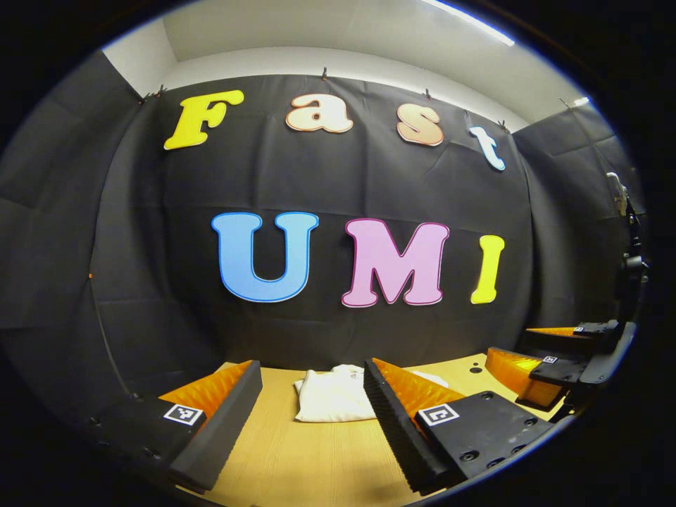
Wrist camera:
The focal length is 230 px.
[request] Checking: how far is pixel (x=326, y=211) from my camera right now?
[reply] Estimated at 0.670 metres.
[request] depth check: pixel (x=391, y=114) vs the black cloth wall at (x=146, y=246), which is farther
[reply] Pixel (x=391, y=114), by depth.
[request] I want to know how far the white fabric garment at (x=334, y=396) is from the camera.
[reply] 0.536 metres from the camera.
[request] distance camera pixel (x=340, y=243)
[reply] I'd say 0.684 metres.
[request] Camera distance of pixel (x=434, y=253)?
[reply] Estimated at 0.707 metres.
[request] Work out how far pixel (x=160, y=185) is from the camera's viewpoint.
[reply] Approximately 0.597 metres.
